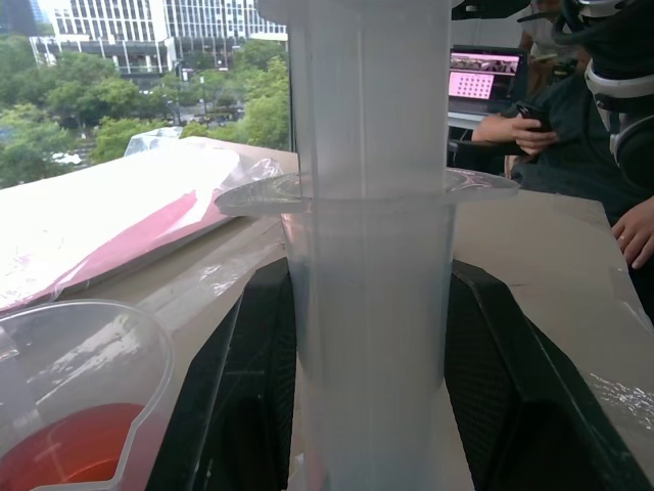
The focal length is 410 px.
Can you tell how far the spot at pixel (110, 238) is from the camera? Roughly 41.7 cm from the viewpoint.
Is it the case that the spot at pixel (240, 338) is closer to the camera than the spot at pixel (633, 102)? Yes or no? Yes.
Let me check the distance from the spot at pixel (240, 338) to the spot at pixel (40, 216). 51.2 cm
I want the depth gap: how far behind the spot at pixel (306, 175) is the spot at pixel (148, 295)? The spot at pixel (148, 295) is farther by 28.7 cm.
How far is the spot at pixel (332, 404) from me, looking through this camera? About 8.8 cm.
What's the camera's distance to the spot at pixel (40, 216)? The spot at pixel (40, 216) sits about 46.7 cm away.
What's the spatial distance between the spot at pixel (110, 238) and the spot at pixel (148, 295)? They're about 9.9 cm apart.
